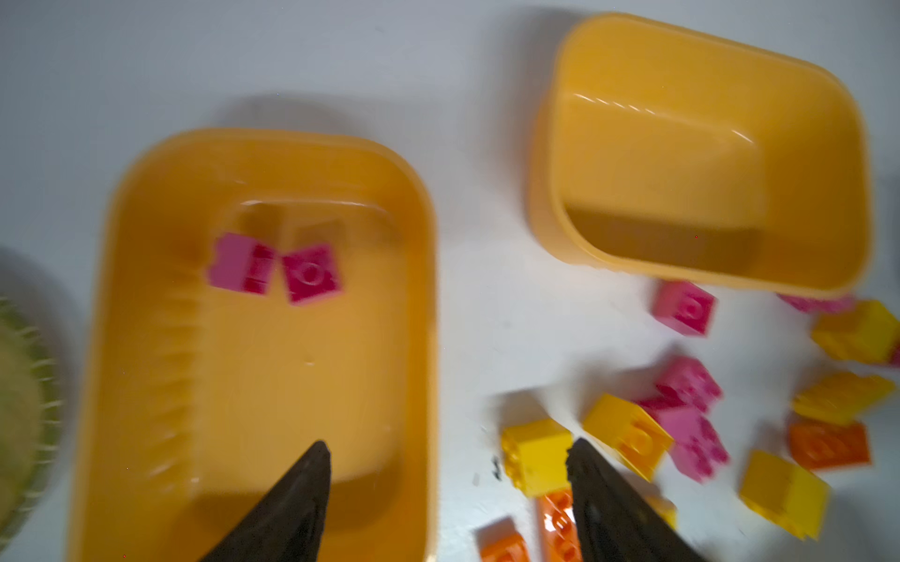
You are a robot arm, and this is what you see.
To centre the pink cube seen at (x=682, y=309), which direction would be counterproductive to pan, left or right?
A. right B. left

B.

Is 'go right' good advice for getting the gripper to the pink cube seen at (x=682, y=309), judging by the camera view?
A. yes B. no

A.

